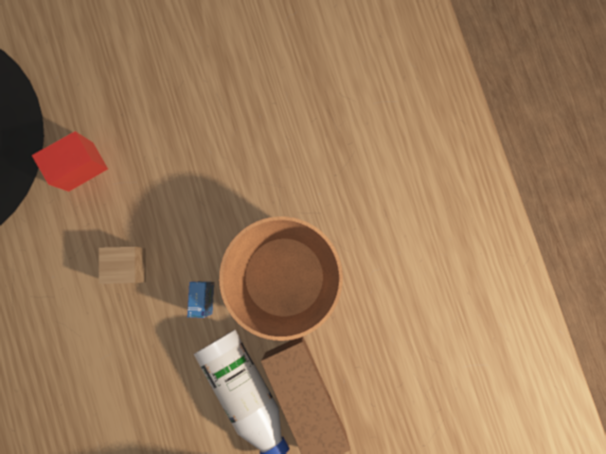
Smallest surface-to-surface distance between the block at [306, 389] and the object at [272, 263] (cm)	1.1
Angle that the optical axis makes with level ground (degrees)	85
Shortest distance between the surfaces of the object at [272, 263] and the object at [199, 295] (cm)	2.4
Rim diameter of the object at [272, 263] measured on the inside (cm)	11.4
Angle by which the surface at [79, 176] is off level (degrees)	90
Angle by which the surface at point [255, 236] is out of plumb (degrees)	9
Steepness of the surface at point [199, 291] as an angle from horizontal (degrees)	1
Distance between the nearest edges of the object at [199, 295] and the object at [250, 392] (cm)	2.8
